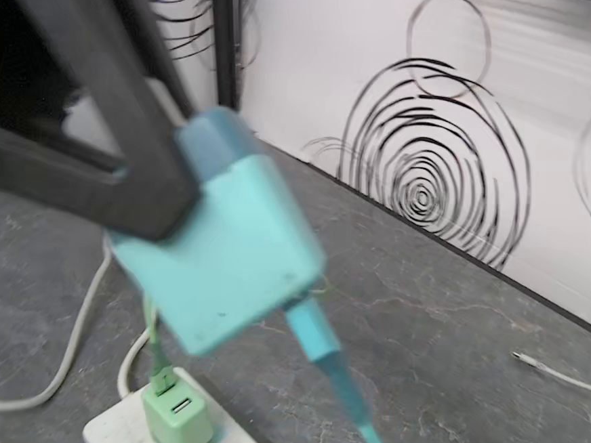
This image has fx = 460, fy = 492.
Operator: Which of the plug seen at x=228, y=251 and the green charger seen at x=177, y=420 is at the greater distance from the camera? Answer in a sentence.
Robot: Comparing how far the plug seen at x=228, y=251 and the green charger seen at x=177, y=420 are from the camera, the farther is the green charger.
Operator: If I'm looking through this camera, how far away is the spot at x=59, y=177? Round it. Answer in a sentence.
Robot: Relative to the camera, the spot at x=59, y=177 sits at a depth of 0.11 m.
Operator: Identify whichever of the spot at x=224, y=231 and the spot at x=68, y=408 lies farther from the camera. Answer in a sentence.
Robot: Of the spot at x=224, y=231 and the spot at x=68, y=408, the one with the larger depth is the spot at x=68, y=408.
Operator: How far is it from the spot at x=259, y=309 over to the spot at x=221, y=289? Round it. Answer in a sentence.
Robot: As the crow flies, the spot at x=259, y=309 to the spot at x=221, y=289 is 0.01 m.
Operator: From the camera's point of view, is the spot at x=221, y=289 more than 0.2 m away?
Robot: nope
Operator: Estimate how far from the lens the spot at x=498, y=20 is. Round it. Tell me briefly.
Robot: The depth of the spot at x=498, y=20 is 0.51 m.
Operator: Depth of the spot at x=259, y=309 from the viewer? Round it. Answer in a sentence.
Robot: Judging by eye, the spot at x=259, y=309 is 0.11 m from the camera.
